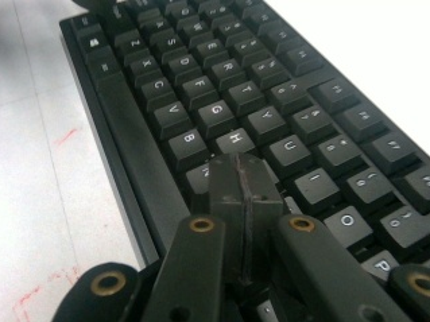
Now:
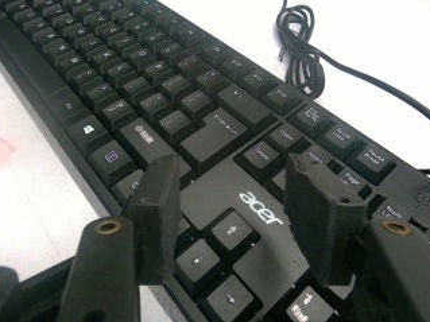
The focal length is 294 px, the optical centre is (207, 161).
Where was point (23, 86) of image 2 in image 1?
[143, 241]
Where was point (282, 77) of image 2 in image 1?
out of view
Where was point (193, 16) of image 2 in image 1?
[388, 102]
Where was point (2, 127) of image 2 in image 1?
hidden
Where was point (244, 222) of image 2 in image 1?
out of view
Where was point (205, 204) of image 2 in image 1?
out of view
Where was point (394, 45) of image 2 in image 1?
out of view
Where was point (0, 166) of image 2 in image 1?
out of view
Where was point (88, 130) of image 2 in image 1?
out of view
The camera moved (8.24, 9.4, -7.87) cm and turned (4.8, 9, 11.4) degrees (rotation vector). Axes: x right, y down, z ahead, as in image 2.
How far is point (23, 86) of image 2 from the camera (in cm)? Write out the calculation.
Match in image 1: (143, 241)
Lens distortion: small
With the camera's turn undone = (143, 241) rotated by (-4.8, -9, -11.4) degrees = (111, 289)
Parallax in y = 289 - 86 = 203 px
Pixels from centre = 289 - 161 = 128 px
Depth = (focal length * move down - pixels from centre * move ahead) / parallax = (294 * 9.4 - 128 * (-7.87)) / 203 = (2763.6 - (-1007.36)) / 203 = 3770.96 / 203 = 18.6 cm
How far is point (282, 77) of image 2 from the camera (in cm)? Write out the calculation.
Match in image 1: out of view, so can't triangulate
Depth by eye ~ 21.7 cm
